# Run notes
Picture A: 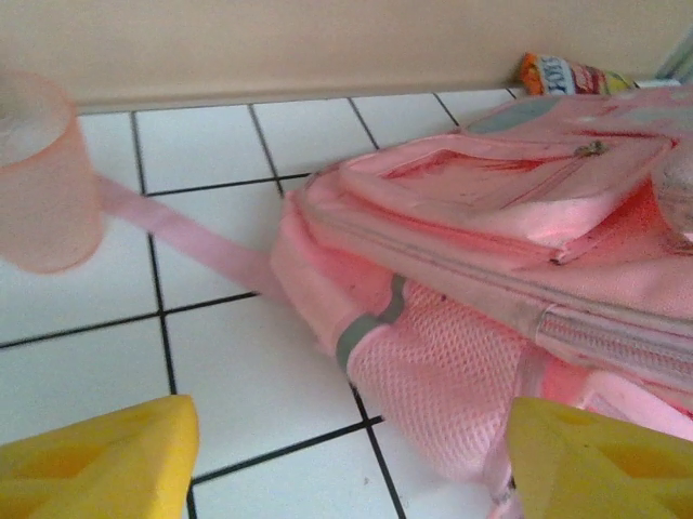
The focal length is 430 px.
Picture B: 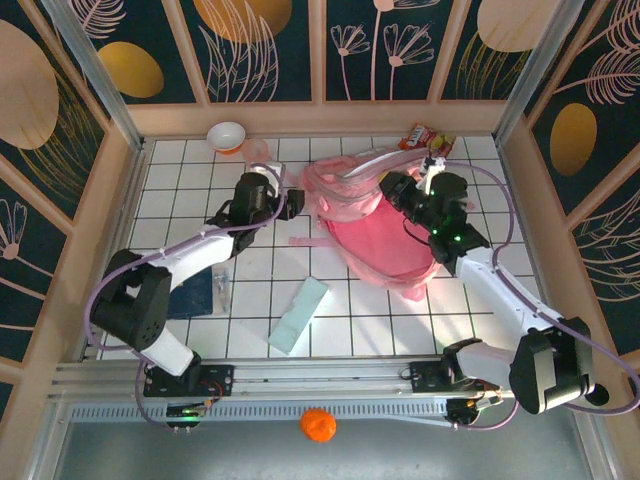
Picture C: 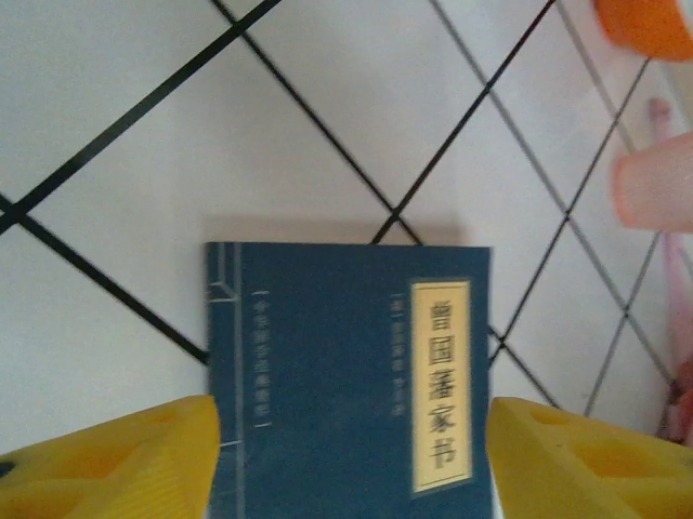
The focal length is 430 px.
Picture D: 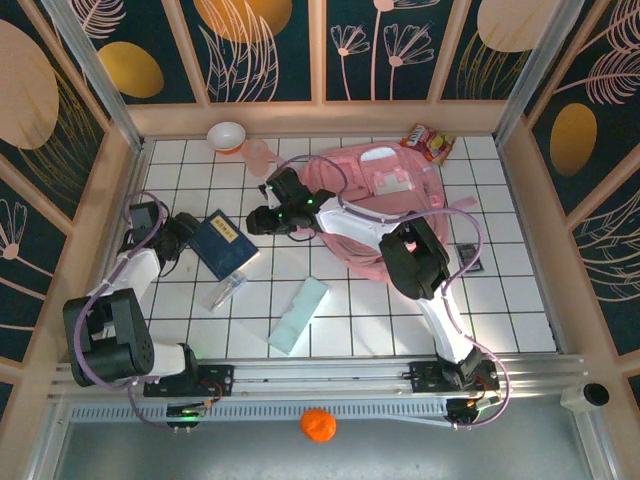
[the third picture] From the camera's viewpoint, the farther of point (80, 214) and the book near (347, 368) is the book near (347, 368).
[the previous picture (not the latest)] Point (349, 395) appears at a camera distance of 17.1 cm.
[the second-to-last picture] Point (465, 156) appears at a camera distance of 22.6 cm.
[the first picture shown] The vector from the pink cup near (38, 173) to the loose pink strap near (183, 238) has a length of 9.9 cm.
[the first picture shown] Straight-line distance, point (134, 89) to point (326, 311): 29.5 cm.
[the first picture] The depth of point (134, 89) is 37.5 cm.
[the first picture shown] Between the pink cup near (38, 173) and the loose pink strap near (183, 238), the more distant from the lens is the loose pink strap.
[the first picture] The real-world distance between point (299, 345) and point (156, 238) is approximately 12.5 cm.
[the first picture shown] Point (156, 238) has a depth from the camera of 29.3 cm.
